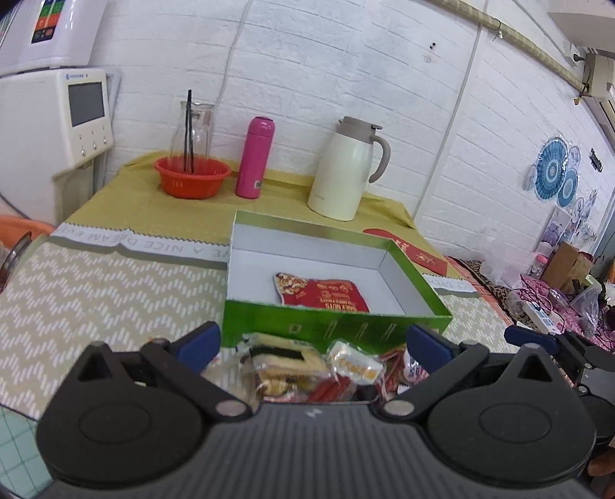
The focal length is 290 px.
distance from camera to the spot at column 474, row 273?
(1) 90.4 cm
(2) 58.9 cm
1

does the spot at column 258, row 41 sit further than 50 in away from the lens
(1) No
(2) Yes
1

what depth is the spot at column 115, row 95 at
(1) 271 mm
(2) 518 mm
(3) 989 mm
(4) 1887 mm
2

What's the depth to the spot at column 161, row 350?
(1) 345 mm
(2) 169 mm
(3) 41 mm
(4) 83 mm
4

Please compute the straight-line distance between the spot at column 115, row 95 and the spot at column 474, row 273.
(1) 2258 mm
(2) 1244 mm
2

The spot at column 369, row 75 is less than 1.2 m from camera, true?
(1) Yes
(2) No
1

